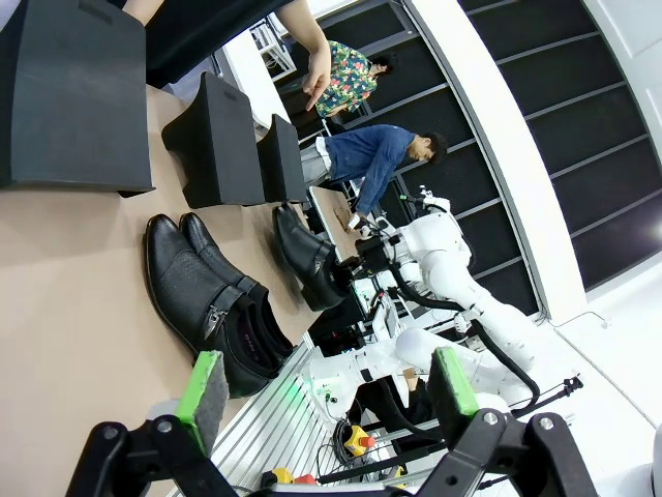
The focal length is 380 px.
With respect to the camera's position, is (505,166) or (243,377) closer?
(243,377)

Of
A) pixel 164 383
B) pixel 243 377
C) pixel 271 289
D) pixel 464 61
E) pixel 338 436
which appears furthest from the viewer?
pixel 464 61

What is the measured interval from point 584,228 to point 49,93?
5.400m

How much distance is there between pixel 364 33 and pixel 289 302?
4985mm

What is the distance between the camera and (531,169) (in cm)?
423.9

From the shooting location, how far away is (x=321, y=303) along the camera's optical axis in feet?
2.951

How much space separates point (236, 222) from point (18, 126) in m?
0.542

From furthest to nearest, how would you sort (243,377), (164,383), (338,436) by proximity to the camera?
(338,436) → (243,377) → (164,383)

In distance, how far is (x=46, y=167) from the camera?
0.874 feet

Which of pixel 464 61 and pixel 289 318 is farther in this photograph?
pixel 464 61

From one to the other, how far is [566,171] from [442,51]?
2265 millimetres

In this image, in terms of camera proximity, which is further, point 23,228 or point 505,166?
point 505,166

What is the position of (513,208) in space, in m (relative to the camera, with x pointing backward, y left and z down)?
(-4.417, -2.353, -0.587)

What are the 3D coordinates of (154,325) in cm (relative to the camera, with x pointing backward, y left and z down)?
(-42.4, 21.7, 8.8)

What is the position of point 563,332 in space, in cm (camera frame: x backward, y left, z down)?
(-395.1, -287.3, 96.9)

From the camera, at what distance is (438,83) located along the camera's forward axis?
4586mm

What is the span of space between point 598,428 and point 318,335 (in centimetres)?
252.3

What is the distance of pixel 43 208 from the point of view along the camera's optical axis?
0.311m

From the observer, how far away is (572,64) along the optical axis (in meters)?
3.901

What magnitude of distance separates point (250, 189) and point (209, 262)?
249 millimetres

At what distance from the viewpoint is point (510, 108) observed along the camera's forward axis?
165.23 inches

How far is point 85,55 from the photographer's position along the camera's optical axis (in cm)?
30.5

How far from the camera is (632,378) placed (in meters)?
2.542
